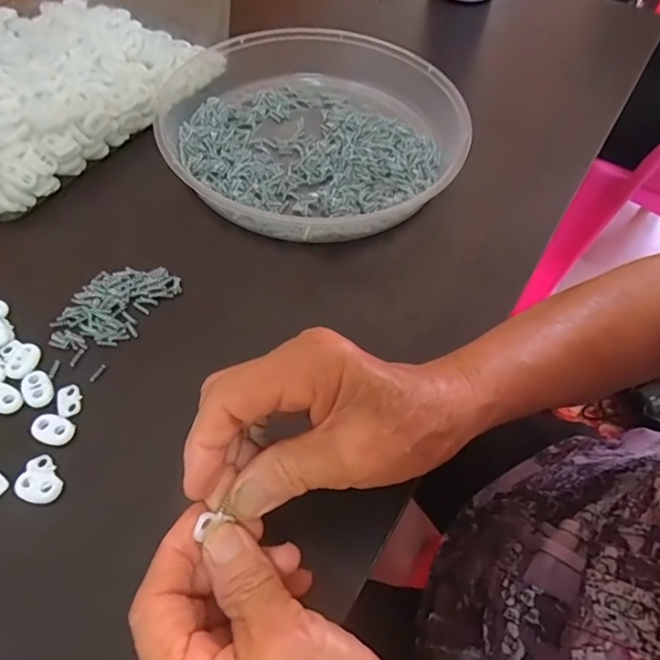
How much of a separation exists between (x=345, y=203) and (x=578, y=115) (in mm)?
524

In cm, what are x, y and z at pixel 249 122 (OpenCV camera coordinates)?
(-6.9, -17.6, 44.1)

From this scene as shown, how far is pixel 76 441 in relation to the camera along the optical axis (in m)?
0.28

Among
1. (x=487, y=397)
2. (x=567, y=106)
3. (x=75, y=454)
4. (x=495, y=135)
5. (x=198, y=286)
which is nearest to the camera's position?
(x=487, y=397)

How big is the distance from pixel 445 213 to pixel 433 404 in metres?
0.22

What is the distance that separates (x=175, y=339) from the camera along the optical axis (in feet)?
1.07

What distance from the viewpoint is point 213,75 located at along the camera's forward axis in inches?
18.89

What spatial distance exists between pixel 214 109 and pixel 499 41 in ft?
1.34

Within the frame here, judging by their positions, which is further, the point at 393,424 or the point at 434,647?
the point at 434,647

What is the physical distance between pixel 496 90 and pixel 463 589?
0.65 m

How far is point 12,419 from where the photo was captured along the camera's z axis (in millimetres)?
287

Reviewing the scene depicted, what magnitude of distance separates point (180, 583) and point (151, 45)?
18.67 inches

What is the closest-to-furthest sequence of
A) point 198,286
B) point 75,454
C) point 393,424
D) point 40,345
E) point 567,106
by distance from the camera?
point 393,424 → point 75,454 → point 40,345 → point 198,286 → point 567,106

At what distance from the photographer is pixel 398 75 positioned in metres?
0.46

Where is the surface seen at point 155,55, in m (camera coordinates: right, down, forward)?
(-0.158, -0.249, 0.470)

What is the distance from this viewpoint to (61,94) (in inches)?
15.53

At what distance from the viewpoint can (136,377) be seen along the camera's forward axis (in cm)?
31.0

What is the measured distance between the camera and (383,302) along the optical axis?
1.138 feet

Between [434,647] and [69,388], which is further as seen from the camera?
[434,647]

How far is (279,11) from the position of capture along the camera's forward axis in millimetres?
804

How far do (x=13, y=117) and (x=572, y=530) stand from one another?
461mm

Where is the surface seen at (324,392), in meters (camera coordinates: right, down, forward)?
(-0.002, 0.024, 0.198)

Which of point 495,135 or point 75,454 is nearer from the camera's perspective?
point 75,454
